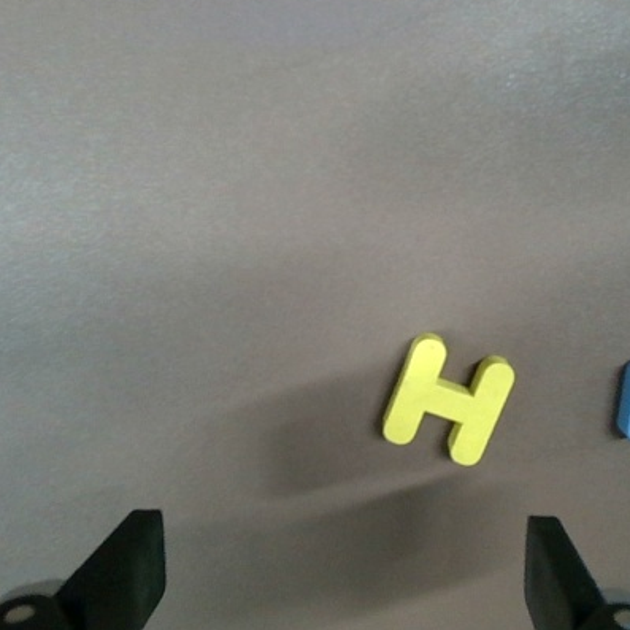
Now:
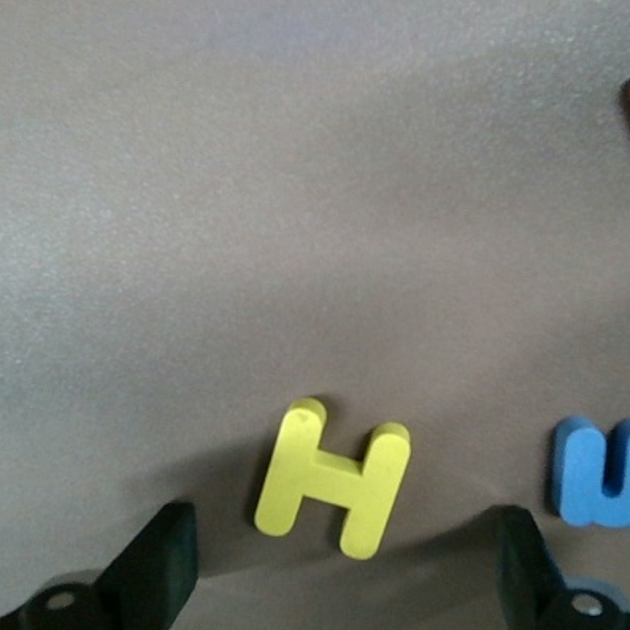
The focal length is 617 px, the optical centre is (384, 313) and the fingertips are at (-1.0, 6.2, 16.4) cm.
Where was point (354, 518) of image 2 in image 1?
[465, 431]
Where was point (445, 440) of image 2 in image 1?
[538, 371]
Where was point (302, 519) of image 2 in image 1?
[422, 431]
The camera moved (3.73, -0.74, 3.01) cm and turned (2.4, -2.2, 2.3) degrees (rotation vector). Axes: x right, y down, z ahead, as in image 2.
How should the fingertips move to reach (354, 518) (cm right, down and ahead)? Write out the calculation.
Same point in image 1: (465, 431)
Lens distortion: small
Without the rotation = (465, 431) rotated by (-2.4, 2.2, -2.3) degrees = (495, 455)
Disparity in x = 495 - 354 = 141 px
Pixels from centre = 495 - 384 = 111 px
Depth = (focal length * move right - pixels from centre * move ahead) / disparity = (617 * 3.73 - 111 * 3.01) / 141 = (2301.41 - 334.11) / 141 = 1967.3 / 141 = 14.0 cm
Right of the camera = (x - centre x) * depth / focal length = (354 - 384) * 14.0 / 617 = -0.7 cm
Down from the camera = (y - centre y) * depth / focal length = (518 - 313) * 14.0 / 617 = 4.7 cm
Offset = (right, down, depth) - fingertips = (-0.7, 4.7, 14.0) - (-1.0, 6.2, 16.4) = (0.3, -1.5, -2.4) cm
Between the fingers? maybe
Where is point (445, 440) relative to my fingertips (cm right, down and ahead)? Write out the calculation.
Same point in image 1: (538, 371)
Lens distortion: small
Without the rotation = (538, 371) rotated by (-2.4, 2.2, -2.3) degrees = (567, 391)
Disparity in x = 567 - 445 = 122 px
Pixels from centre = 567 - 384 = 183 px
Depth = (focal length * move right - pixels from centre * move ahead) / disparity = (617 * 3.73 - 183 * 3.01) / 122 = (2301.41 - 550.83) / 122 = 1750.58 / 122 = 14.3 cm
Right of the camera = (x - centre x) * depth / focal length = (445 - 384) * 14.3 / 617 = 1.4 cm
Down from the camera = (y - centre y) * depth / focal length = (440 - 313) * 14.3 / 617 = 2.9 cm
Offset = (right, down, depth) - fingertips = (1.4, 2.9, 14.3) - (-1.0, 6.2, 16.4) = (2.4, -3.3, -2.1) cm
Between the fingers? no
